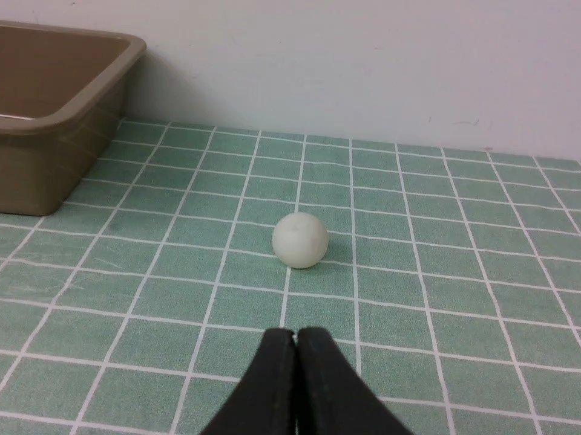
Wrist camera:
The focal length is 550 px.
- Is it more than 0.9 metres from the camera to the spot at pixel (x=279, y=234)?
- no
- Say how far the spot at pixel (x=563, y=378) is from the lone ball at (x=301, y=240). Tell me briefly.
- I get 0.182 metres.
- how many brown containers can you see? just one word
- one
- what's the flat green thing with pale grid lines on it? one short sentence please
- it looks like a gridded mat.
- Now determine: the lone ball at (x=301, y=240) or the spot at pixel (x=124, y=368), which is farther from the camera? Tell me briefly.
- The lone ball at (x=301, y=240) sits farther back.
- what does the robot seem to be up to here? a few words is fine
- probably picking up the round white object
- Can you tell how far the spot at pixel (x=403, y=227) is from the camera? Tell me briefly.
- Its depth is about 0.460 metres.
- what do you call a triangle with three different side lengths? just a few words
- a scalene triangle
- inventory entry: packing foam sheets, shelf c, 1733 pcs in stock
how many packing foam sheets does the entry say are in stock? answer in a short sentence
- there are 1733 pcs in stock.
